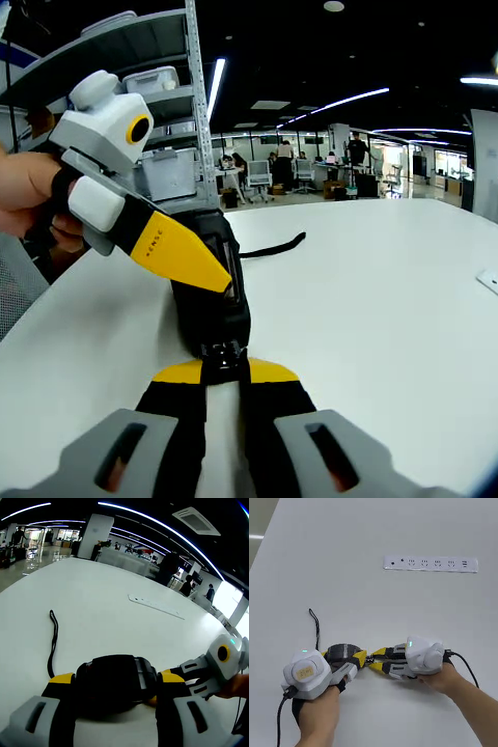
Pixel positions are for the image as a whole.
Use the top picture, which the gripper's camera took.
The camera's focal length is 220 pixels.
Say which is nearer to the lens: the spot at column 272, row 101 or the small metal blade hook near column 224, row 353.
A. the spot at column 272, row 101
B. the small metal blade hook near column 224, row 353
B
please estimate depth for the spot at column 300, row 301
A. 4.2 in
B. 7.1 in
B
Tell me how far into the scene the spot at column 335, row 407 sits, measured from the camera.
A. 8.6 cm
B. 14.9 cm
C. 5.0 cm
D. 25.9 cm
A
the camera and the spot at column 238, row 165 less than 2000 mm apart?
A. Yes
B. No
B
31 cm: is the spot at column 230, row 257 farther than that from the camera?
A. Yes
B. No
B
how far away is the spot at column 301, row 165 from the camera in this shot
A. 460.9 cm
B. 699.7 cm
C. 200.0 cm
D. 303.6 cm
A
